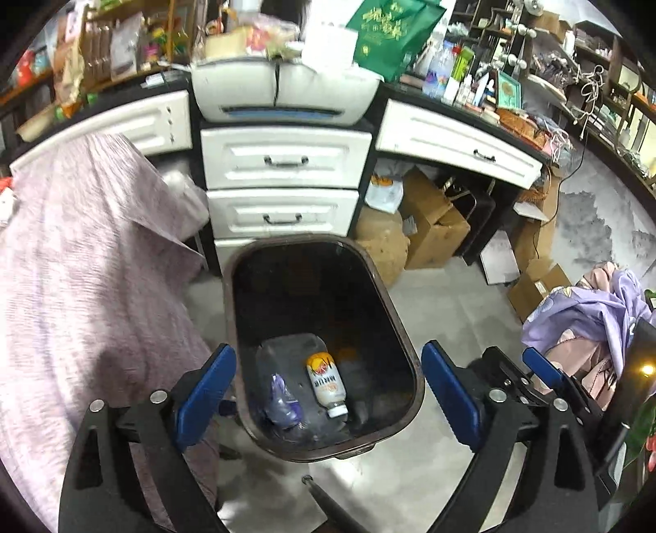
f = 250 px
Checking: how far is pixel <395, 194> from my camera right now? 92.0 cm
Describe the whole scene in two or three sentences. A gripper with blue pads reaches into a cluttered room, with an open dark bin holding a bottle and some plastic below it. Behind the bin is a dark desk with white drawers, its top crowded with bags, bottles and other items. A pinkish-grey cloth covers something on the left, and cardboard boxes and a pile of fabric sit on the right.
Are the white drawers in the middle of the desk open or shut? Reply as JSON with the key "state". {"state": "shut"}
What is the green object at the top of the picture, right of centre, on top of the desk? It is a green bag with yellow markings.
